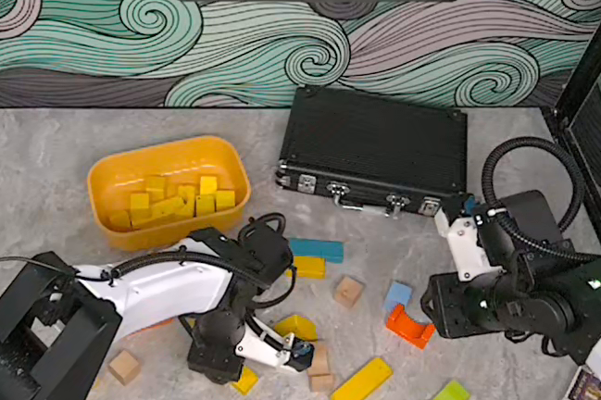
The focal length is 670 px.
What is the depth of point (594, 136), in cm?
120.3
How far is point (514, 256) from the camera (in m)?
0.60
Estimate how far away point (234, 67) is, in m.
1.21
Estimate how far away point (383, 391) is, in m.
0.91
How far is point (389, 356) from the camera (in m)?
0.93
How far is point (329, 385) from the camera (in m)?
0.89
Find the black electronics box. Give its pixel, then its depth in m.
(343, 146), 1.121 m
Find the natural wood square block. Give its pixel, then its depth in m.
(347, 291), 0.973 m
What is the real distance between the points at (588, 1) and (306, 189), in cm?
55.6
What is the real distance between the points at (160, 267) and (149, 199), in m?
0.46
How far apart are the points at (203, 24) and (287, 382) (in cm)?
59.8
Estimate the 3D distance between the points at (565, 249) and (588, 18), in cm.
70.5
